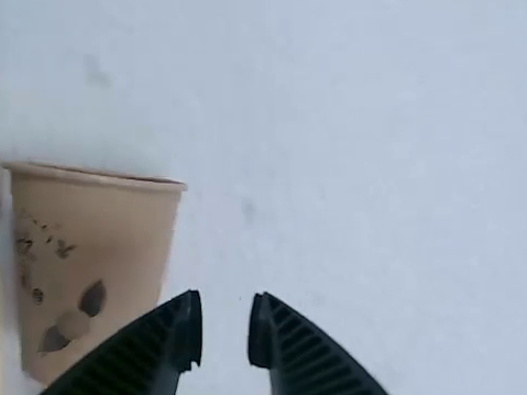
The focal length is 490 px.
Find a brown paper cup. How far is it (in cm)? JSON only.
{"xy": [92, 228], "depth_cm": 18.1}
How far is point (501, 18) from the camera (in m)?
0.247
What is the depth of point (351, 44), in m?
0.248
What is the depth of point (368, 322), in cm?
24.9
